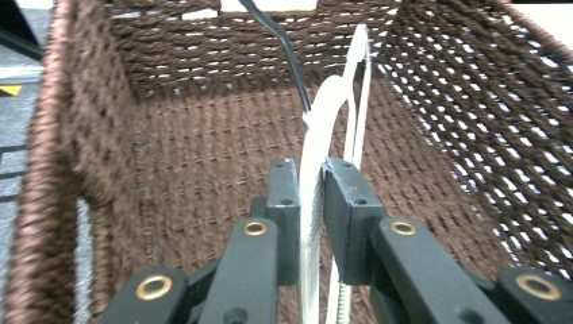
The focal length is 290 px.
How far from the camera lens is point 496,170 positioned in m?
0.219

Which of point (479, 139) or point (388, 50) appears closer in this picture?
point (479, 139)

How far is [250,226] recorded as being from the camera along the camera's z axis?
73 millimetres

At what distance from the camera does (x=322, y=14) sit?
0.824ft

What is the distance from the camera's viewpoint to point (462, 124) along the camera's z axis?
0.781 feet

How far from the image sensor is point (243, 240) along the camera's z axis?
2.62 inches

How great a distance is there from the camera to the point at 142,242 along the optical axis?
176mm

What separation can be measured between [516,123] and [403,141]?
0.277 feet

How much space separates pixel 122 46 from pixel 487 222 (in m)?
0.312

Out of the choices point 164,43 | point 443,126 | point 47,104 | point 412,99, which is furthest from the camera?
point 412,99

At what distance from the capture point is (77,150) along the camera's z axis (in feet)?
0.346

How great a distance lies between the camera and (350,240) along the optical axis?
79 millimetres

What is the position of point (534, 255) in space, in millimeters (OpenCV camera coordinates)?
(177, 67, 206)

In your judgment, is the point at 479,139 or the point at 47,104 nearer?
the point at 47,104

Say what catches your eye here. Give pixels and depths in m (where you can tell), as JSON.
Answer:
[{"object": "thin cream bar", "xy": [331, 101]}, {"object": "basket floor", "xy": [203, 147], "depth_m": 0.229}]

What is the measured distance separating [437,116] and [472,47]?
0.063 m

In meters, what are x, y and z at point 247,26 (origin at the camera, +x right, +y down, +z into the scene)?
(-0.030, -0.110, 0.238)

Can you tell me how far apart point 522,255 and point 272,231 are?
0.235 metres
